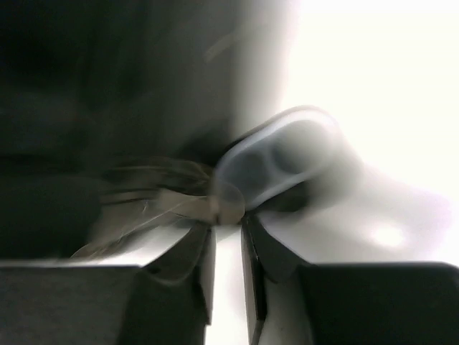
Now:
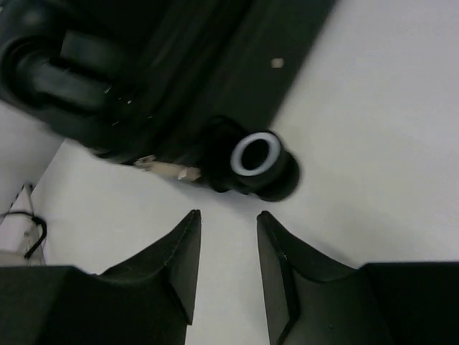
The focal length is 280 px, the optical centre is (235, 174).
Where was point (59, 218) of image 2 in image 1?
out of view
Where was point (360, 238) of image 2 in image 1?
out of view
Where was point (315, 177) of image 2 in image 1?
hidden
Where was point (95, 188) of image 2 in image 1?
out of view
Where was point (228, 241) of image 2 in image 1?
out of view
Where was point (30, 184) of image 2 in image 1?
out of view
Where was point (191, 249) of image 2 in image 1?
on the gripper
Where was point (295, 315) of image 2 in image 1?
on the gripper
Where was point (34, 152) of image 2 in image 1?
out of view
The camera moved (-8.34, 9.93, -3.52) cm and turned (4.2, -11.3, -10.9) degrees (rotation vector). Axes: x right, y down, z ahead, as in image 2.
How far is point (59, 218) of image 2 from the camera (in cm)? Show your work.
Match in image 1: out of view, so can't triangulate
Depth by eye ≈ 58.9 cm
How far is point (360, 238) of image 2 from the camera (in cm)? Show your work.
Match in image 1: out of view, so can't triangulate
Depth by eye ≈ 21.7 cm
